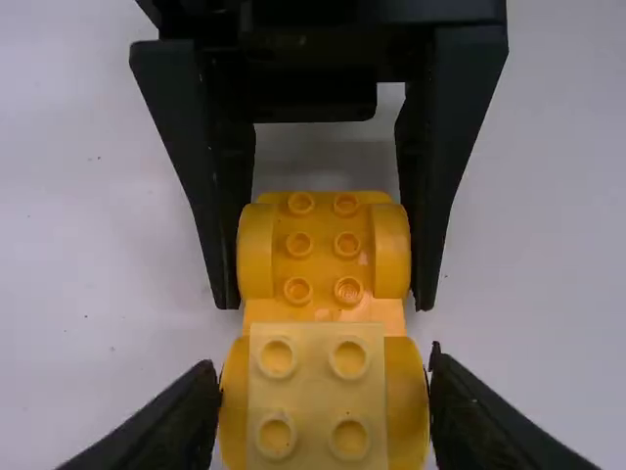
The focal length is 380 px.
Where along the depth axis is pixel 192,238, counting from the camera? 6.1 inches.
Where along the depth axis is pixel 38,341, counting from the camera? 5.4 inches.
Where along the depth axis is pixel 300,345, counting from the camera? 4.0 inches.
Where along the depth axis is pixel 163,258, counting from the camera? 6.0 inches.
